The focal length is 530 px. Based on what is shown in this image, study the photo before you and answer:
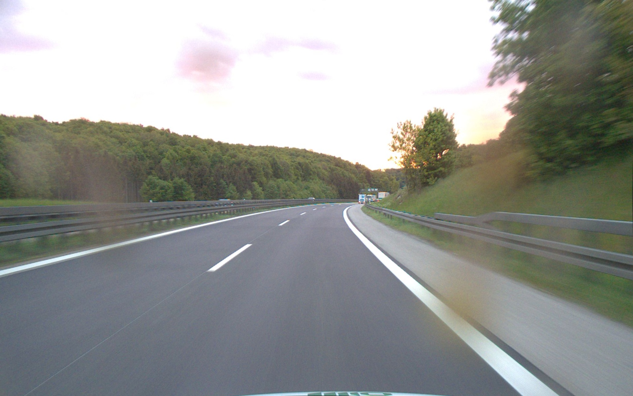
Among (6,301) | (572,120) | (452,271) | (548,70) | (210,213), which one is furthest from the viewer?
(210,213)

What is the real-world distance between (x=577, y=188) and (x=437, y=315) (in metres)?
15.3

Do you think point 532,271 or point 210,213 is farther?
point 210,213

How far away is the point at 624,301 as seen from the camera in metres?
7.38

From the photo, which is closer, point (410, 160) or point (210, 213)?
point (210, 213)

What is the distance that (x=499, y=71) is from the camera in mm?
27386

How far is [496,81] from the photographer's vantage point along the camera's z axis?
27.5 m

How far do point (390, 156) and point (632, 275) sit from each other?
167 feet

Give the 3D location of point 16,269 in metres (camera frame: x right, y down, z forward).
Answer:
(-6.13, 1.44, 10.70)

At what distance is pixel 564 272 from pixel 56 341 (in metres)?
8.12

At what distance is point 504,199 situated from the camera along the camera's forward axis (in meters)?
25.2

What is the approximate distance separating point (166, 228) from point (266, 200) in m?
36.8

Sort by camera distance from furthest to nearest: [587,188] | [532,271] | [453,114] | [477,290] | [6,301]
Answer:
[453,114] → [587,188] → [532,271] → [477,290] → [6,301]

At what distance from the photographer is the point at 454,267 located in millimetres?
12290

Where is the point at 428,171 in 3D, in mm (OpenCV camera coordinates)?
(11796, -2510, 58833)

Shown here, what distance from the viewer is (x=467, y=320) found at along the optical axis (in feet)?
22.4

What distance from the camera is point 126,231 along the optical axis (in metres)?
21.7

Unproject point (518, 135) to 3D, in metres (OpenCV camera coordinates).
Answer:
(9.08, -2.62, 24.62)

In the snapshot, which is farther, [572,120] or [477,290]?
[572,120]

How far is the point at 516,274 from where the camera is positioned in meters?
10.9

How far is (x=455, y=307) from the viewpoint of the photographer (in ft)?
25.2

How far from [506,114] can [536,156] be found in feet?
18.2

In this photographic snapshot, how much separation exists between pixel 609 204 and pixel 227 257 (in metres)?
11.5
